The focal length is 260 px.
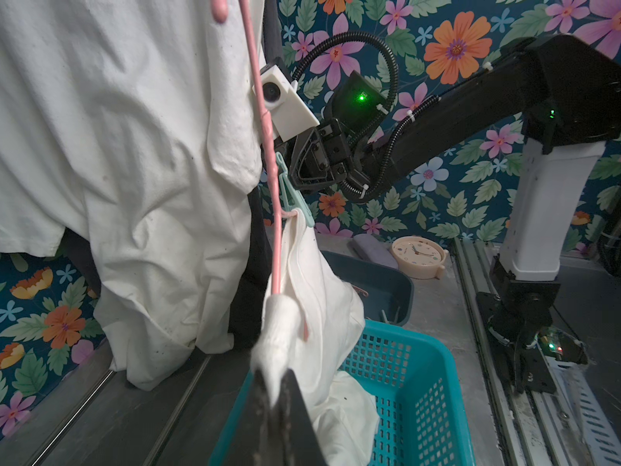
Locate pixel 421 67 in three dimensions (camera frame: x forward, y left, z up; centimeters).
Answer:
(63.4, -24.9, 35.5)

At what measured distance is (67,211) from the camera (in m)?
0.314

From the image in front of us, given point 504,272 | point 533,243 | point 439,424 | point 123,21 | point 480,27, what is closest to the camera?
point 123,21

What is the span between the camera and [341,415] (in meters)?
0.368

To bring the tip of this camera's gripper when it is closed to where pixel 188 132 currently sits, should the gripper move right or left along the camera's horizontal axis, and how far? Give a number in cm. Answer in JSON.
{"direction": "left", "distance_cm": 12.3}

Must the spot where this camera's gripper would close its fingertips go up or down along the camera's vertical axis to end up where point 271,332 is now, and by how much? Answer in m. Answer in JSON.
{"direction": "up", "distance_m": 0.018}

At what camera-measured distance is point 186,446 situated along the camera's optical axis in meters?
0.364

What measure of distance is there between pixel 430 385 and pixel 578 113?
13.93 inches

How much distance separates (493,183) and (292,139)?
63.8cm

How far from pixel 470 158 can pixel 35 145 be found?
2.817 feet

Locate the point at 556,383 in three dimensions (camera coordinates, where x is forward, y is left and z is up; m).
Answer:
(0.466, -0.389, -0.226)

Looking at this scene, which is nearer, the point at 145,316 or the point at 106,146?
the point at 106,146

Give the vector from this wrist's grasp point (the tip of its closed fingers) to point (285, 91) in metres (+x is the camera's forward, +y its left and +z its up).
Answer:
(0.183, 0.017, 0.192)

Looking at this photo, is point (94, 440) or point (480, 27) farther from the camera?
point (480, 27)

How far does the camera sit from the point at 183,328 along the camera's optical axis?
1.315ft

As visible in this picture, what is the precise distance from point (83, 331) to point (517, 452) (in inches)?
29.73

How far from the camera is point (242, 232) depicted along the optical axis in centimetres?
35.2

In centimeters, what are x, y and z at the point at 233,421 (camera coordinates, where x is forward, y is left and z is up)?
(31.2, 9.7, -22.0)

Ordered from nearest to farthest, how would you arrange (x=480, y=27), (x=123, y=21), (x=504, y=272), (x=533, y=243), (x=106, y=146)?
(x=123, y=21) < (x=106, y=146) < (x=533, y=243) < (x=504, y=272) < (x=480, y=27)

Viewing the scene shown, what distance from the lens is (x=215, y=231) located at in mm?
338

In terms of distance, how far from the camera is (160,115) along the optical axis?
10.03 inches

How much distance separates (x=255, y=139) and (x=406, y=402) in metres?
0.430

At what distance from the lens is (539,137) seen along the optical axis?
0.354 meters

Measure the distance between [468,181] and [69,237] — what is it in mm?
884

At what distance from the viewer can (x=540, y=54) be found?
29.9 cm

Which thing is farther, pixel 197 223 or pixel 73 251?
pixel 73 251

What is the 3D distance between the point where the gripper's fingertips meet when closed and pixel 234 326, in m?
0.421
